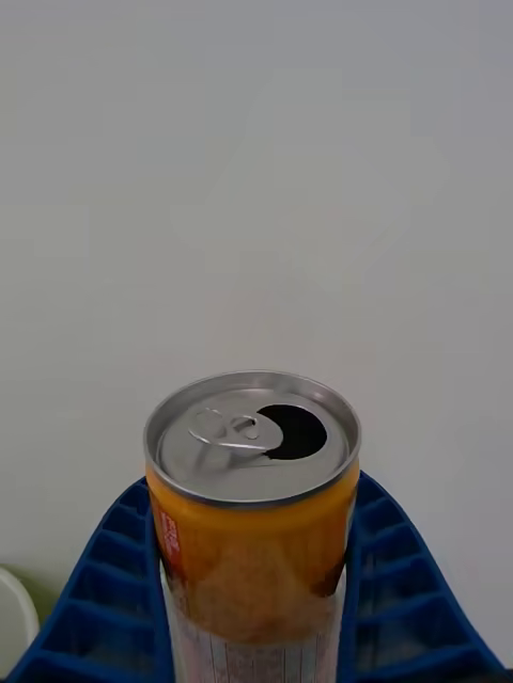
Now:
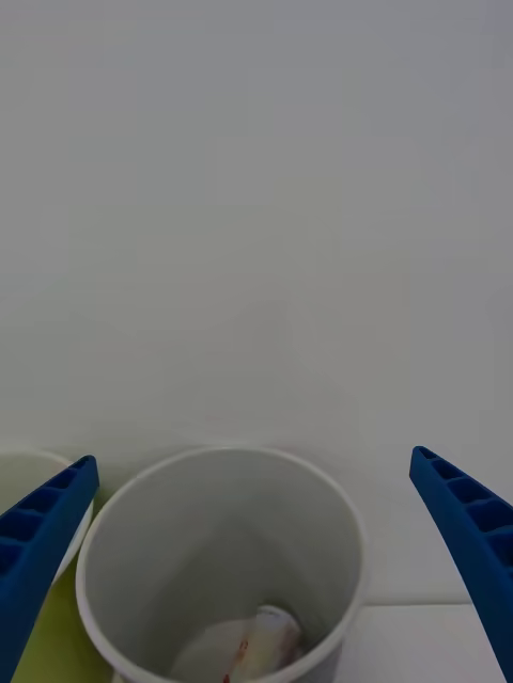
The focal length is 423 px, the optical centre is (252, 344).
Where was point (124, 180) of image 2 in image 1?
[78, 149]
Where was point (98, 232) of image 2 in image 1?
[42, 236]
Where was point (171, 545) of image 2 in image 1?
out of view
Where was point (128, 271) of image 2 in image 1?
[94, 297]
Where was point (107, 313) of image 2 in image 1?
[65, 361]
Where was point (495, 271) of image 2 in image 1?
out of view
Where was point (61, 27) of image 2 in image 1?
out of view
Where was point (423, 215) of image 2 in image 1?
out of view
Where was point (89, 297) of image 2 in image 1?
[35, 338]
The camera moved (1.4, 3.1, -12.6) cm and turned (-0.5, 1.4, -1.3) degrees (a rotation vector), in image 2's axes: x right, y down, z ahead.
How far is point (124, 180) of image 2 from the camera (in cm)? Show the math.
Match in image 1: (78, 149)
Lens distortion: small
Corrected for the turn = (78, 149) rotated by (0.5, -1.4, 1.3) degrees = (70, 138)
Disparity in x = 70 − 124 = -54 px
Pixels from centre = 70 − 252 = -182 px
Depth = (focal length × move right − pixels from centre × move ahead) ÷ disparity = (423 × 1.4 − (-182) × (-12.6)) ÷ (-54) = (592.2 − 2293.2) ÷ (-54) = -1701 ÷ (-54) = 31.5 cm
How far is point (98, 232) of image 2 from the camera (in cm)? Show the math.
Match in image 1: (42, 236)
Lens distortion: small
Corrected for the turn = (42, 236) rotated by (0.5, -1.4, 1.3) degrees = (31, 226)
Disparity in x = 31 − 98 = -67 px
Pixels from centre = 31 − 252 = -221 px
Depth = (focal length × move right − pixels from centre × move ahead) ÷ disparity = (423 × 1.4 − (-221) × (-12.6)) ÷ (-67) = (592.2 − 2784.6) ÷ (-67) = -2192.4 ÷ (-67) = 32.7 cm
